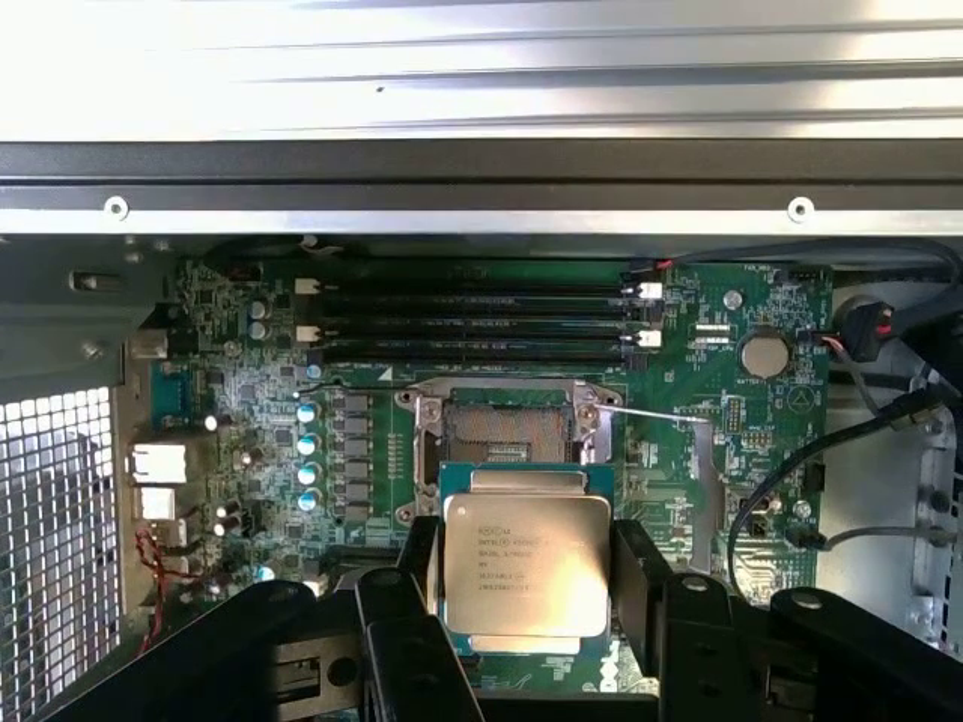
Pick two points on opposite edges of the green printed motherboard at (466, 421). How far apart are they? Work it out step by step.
Real size ~ 30.9 cm
Opposite edges: (155, 426), (825, 416)
Size in the image = sqrt((825 - 155)**2 + (426 - 416)**2) = 670 px
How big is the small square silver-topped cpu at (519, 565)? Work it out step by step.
Real size ~ 3.9 cm
Opposite edges: (444, 565), (607, 565)
Size in the image = 607 - 444 = 163 px
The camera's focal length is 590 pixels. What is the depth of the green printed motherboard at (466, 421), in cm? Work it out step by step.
Distance = focal length * real size / size in the image = 590 * 30.9 / 670 = 27.2 cm
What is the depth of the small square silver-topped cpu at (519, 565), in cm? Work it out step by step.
Distance = focal length * real size / size in the image = 590 * 3.9 / 163 = 14.1 cm
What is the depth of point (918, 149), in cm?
11.2
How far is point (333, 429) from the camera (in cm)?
28.0
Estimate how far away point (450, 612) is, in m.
0.14
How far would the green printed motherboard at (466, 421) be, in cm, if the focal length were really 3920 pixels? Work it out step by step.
Distance = focal length * real size / size in the image = 3920 * 30.9 / 670 = 180.8 cm
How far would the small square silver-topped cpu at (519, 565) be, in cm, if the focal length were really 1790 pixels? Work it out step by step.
Distance = focal length * real size / size in the image = 1790 * 3.9 / 163 = 42.8 cm
